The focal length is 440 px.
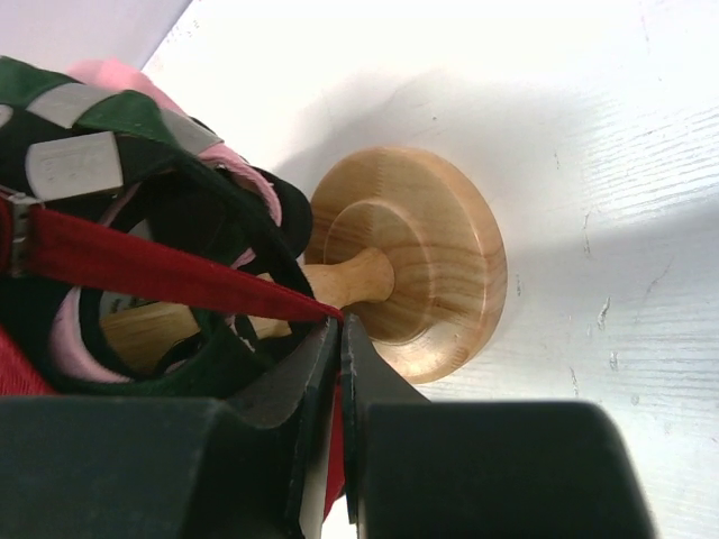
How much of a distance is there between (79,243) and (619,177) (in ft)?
0.699

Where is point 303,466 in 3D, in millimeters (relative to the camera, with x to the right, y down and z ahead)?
(-8, 28, 65)

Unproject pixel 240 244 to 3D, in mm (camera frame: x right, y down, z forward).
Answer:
(-44, -12, 161)

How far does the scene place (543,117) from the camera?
21.6 centimetres

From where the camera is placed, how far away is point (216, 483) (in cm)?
3.7

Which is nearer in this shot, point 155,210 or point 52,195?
point 52,195

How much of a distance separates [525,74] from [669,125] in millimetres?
70

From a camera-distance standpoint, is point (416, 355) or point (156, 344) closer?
point (156, 344)

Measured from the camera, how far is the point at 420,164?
25.2 centimetres

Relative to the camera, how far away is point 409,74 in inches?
10.33

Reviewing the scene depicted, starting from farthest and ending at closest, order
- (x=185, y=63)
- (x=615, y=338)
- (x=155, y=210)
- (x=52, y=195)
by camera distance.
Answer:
(x=185, y=63)
(x=615, y=338)
(x=155, y=210)
(x=52, y=195)

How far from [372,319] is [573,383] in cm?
12.4

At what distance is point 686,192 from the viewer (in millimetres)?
183

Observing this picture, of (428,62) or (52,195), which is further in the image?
(428,62)

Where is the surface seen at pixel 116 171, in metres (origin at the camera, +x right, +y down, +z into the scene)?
(-0.074, -0.032, 0.132)

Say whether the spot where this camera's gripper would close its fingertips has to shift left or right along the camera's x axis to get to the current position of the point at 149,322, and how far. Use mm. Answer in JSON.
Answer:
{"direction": "left", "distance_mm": 68}

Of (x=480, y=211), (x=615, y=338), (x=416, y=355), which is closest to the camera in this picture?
(x=615, y=338)

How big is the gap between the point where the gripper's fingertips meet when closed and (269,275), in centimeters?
3.7

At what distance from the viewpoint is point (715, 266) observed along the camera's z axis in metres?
0.182

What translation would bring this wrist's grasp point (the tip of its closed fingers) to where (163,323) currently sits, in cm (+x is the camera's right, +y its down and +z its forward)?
(-6.4, 0.0, 0.7)

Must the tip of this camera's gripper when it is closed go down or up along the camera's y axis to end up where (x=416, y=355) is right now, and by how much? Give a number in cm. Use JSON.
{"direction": "down", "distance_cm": 3.3}

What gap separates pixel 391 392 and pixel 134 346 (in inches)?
4.35

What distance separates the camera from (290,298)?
0.471 ft

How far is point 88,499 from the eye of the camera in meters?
0.029

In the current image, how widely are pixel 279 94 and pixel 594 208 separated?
0.249 meters

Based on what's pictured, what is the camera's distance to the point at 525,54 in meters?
0.215
